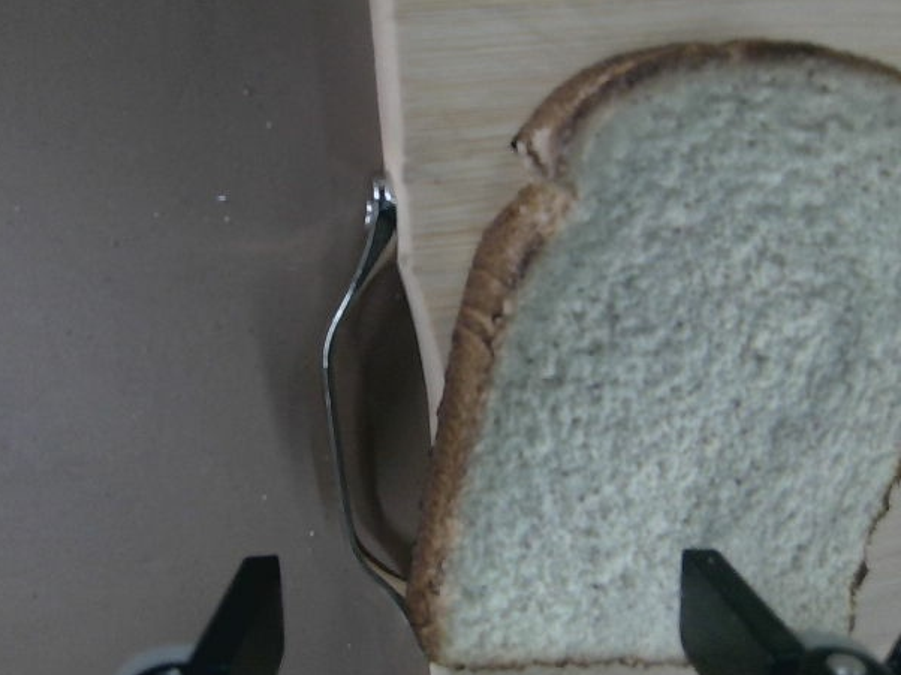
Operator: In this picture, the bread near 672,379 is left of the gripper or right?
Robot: right
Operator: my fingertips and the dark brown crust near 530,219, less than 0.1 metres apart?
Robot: yes
